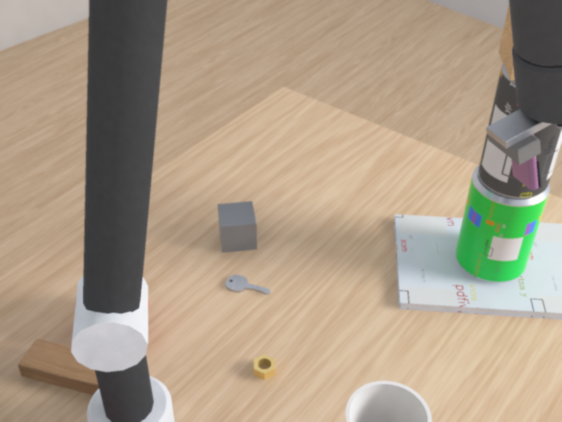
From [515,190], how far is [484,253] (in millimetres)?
85

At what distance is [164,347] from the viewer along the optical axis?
0.715 metres

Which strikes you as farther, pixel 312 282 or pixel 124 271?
pixel 312 282

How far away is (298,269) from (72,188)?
1.702 metres

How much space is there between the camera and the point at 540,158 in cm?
66.8

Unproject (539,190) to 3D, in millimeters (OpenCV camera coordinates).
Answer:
(241, -19, 696)

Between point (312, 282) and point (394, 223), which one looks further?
point (394, 223)

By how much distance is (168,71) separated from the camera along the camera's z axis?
292.4cm

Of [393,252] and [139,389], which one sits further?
[393,252]

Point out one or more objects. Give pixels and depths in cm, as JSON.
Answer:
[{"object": "key", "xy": [243, 285], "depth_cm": 77.3}, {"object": "nut", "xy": [265, 362], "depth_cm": 69.6}]

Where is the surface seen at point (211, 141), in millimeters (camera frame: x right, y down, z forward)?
(-91, -92, 979)

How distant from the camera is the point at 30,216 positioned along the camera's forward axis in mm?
2247

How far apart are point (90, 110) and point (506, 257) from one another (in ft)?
1.543

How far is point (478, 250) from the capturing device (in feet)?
2.462

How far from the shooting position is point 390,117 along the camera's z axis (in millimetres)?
2686

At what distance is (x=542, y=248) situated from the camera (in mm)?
812

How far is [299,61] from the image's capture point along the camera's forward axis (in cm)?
299.3

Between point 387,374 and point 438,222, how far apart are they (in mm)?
220
